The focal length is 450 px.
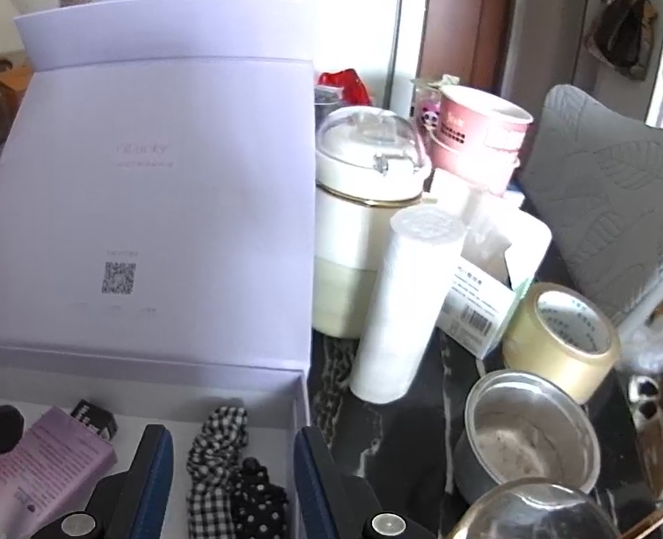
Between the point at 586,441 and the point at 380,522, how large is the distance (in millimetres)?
229

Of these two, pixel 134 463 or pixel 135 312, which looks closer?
pixel 134 463

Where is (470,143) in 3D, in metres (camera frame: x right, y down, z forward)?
(0.118, -0.104, 0.352)

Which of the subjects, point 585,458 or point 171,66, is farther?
point 171,66

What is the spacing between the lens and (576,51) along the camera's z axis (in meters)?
2.269

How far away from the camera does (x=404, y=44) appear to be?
79.4 centimetres

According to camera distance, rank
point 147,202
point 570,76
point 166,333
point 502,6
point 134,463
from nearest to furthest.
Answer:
point 134,463, point 166,333, point 147,202, point 570,76, point 502,6

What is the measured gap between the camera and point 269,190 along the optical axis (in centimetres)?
26.6

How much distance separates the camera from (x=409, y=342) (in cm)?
27.4

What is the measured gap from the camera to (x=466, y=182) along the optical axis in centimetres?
35.4

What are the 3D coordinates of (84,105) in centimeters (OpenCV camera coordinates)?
(-16.7, -12.1, 27.0)

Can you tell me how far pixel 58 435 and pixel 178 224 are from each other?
13.7 cm

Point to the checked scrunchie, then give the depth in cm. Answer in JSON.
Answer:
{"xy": [213, 478], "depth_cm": 20.6}

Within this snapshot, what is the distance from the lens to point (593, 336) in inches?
13.95

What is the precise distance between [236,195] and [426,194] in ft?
0.426

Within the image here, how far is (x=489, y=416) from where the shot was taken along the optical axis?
0.273m

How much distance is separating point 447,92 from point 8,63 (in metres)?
0.487

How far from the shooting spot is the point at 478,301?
1.111ft
